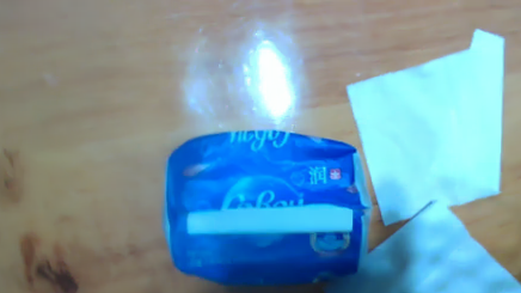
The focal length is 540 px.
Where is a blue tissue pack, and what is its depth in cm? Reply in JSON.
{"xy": [262, 169], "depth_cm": 39.1}
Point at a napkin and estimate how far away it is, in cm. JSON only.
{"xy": [427, 108], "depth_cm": 43.0}
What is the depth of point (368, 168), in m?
0.432
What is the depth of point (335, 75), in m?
0.422
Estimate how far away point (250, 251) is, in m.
0.391
